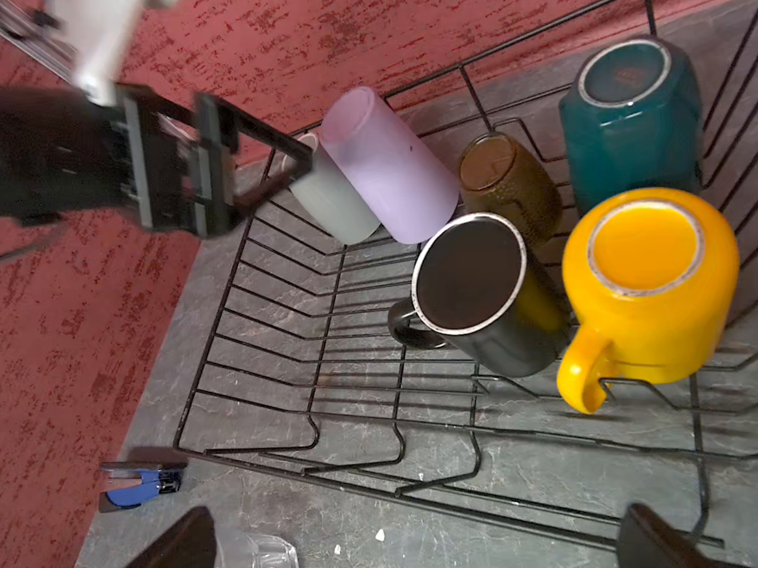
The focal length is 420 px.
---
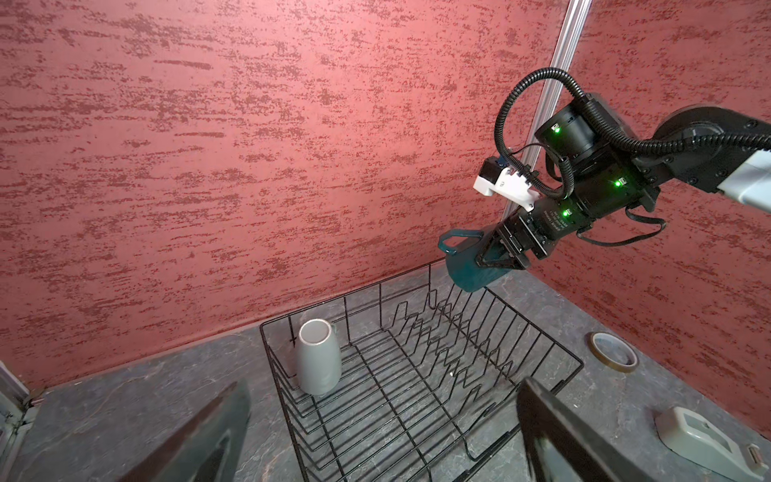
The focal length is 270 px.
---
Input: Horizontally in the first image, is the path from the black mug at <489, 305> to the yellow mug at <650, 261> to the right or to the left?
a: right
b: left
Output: a
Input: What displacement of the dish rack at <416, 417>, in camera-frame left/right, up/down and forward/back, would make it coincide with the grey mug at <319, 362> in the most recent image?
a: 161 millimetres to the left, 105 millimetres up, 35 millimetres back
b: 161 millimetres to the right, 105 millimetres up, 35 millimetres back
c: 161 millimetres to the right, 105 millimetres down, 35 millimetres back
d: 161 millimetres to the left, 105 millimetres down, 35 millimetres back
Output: a
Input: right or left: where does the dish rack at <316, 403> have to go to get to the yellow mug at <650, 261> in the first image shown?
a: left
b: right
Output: b
